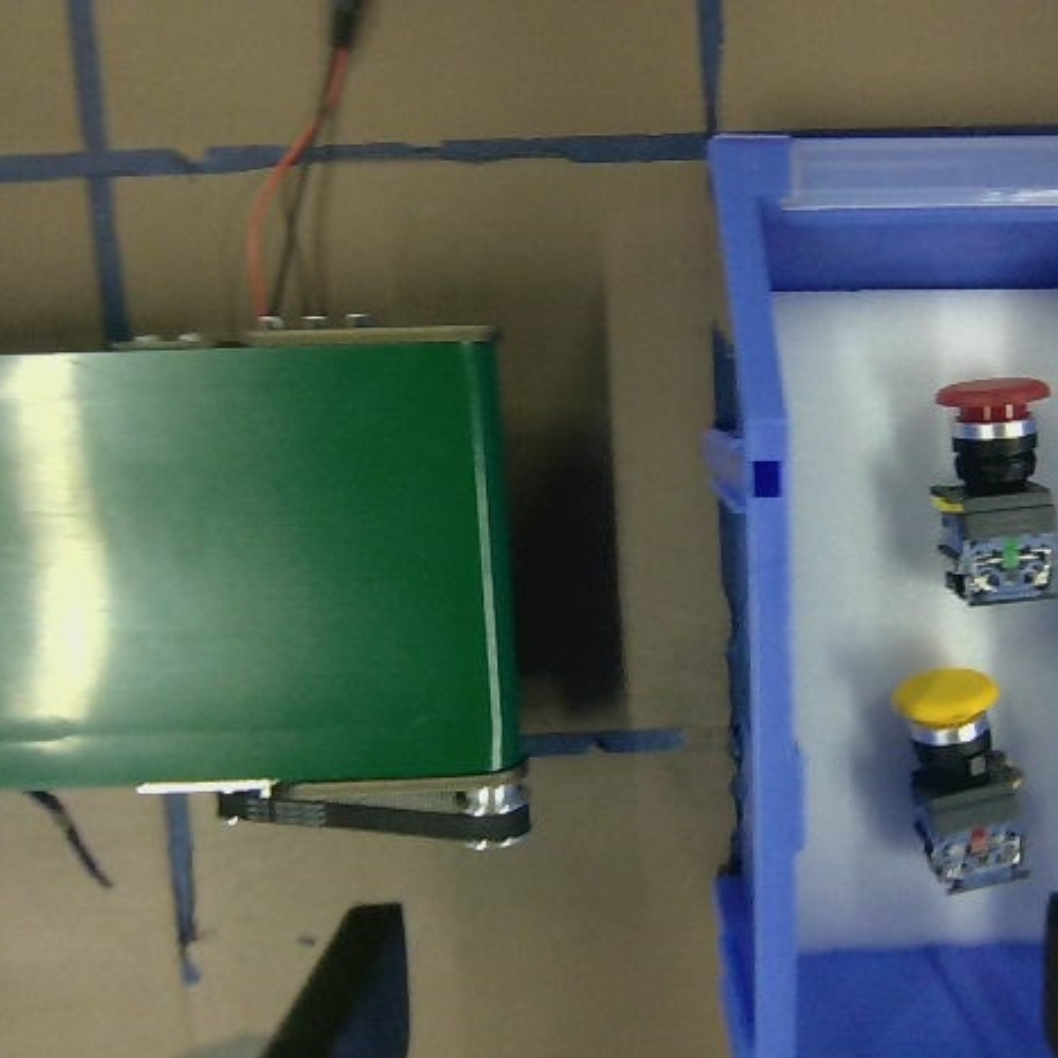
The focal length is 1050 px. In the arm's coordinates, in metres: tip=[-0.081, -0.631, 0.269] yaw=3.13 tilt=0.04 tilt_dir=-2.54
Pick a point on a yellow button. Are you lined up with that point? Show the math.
Yellow button: pixel (941, 699)
Going straight down, the gripper lands at: (653, 623)
Error right in the picture: about 0.102 m
Error up in the picture: about -0.022 m
Picture right, in the arm's axes = (cos(yaw), sin(yaw)) = (cos(3.13), sin(3.13)) = (-1.000, 0.012)
Picture up, in the arm's axes = (-sin(yaw), cos(yaw)) = (-0.012, -1.000)
Move = error right * picture right + error up * picture up = 0.102 * (-1.000, 0.012) + (-0.022) * (-0.012, -1.000) = (-0.102, 0.023) m
New position = tip + move = (-0.081, -0.631) + (-0.102, 0.023) = (-0.183, -0.608) m
Length of the move = sqrt((-0.102)^2 + 0.023^2) = 0.105 m
Lined up (within 0.02 m)? 0.105 >= 0.02, so no
